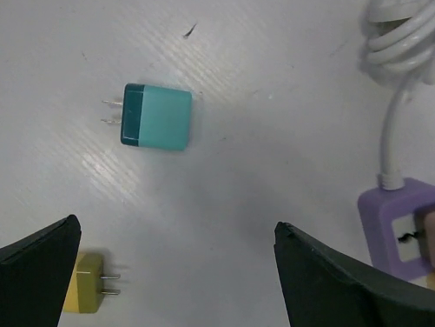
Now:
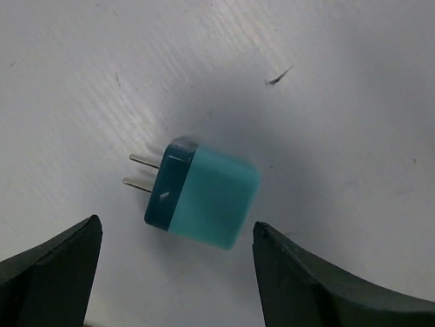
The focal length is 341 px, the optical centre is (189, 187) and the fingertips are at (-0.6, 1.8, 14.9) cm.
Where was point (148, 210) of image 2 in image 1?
[121, 135]
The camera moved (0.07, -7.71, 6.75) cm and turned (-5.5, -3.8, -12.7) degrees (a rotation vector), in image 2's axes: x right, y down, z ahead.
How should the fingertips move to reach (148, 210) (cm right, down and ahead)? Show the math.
In image 1: (121, 135)
Lens distortion: small
Without the rotation = (121, 135) rotated by (5.5, 3.8, 12.7) degrees = (160, 90)
Disparity in y = 90 − 210 = -120 px
Pixels from centre = 90 − 187 = -97 px
Depth = (focal length × move down − pixels from centre × move ahead) / disparity = (341 × (-7.71) − (-97) × 6.75) / (-120) = (-2629.11 − (-654.75)) / (-120) = -1974.36 / (-120) = 16.5 cm
Right of the camera = (x − centre x) × depth / focal length = (148 − 189) × 16.5 / 341 = -2.0 cm
Down from the camera = (y − centre y) × depth / focal length = (210 − 187) × 16.5 / 341 = 1.1 cm
Offset = (right, down, depth) − fingertips = (-2.0, 1.1, 16.5) − (-0.6, 1.8, 14.9) = (-1.4, -0.7, 1.6) cm
Between the fingers? no
